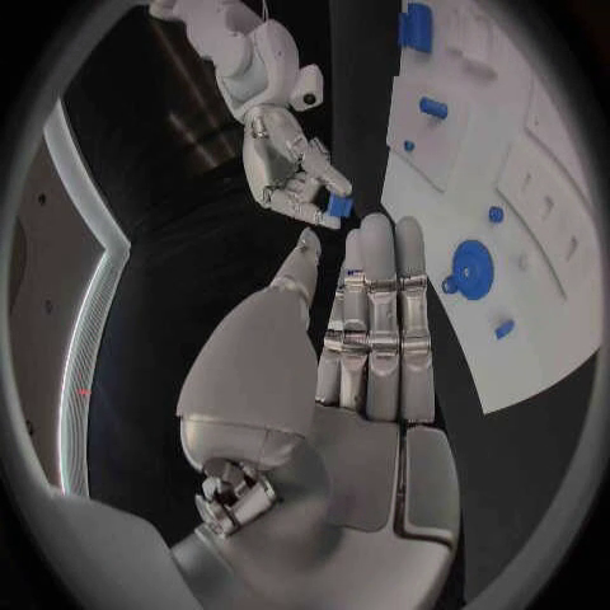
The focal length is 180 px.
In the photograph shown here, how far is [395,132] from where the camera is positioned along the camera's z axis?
0.694ft

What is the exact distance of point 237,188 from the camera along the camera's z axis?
43.53 inches

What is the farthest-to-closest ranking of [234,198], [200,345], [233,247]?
[234,198] > [233,247] > [200,345]

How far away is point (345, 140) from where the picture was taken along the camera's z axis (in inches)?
16.99

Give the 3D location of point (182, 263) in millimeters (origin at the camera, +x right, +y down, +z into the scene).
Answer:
(-679, -170, 787)

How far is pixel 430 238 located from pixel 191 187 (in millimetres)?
1488

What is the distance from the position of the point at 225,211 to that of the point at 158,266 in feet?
1.658

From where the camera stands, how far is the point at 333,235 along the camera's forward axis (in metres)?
0.748

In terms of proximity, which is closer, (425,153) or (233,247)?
(425,153)

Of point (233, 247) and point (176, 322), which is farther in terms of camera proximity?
point (233, 247)

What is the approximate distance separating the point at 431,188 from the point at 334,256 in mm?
507

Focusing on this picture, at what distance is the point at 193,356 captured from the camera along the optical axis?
54.6 centimetres

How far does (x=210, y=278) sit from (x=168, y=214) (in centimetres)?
85.1

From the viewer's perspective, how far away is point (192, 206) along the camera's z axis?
3.504 feet

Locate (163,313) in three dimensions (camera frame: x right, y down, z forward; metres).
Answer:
(-0.676, 0.039, 0.644)

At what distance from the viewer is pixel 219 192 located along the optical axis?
1.100 metres

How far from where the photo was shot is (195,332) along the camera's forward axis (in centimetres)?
58.9

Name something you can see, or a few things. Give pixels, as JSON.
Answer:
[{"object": "board", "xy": [534, 165]}]
